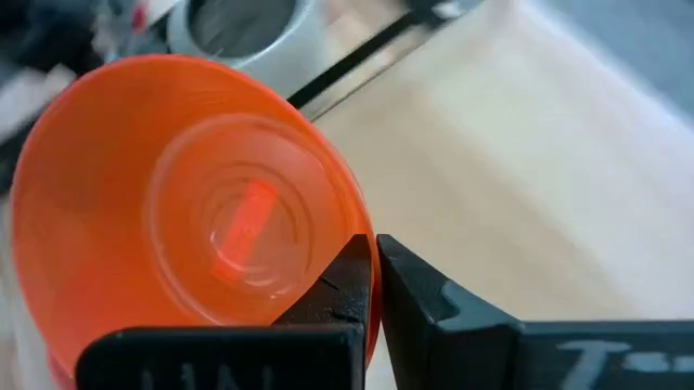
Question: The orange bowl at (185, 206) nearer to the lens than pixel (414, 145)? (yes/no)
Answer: Yes

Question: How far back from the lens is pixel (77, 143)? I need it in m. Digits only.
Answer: 0.130

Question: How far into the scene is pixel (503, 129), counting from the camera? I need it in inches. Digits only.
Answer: 9.0

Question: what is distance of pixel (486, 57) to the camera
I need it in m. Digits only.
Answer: 0.247

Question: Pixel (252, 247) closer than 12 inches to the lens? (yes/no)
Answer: Yes

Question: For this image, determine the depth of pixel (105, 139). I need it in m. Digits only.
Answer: 0.133

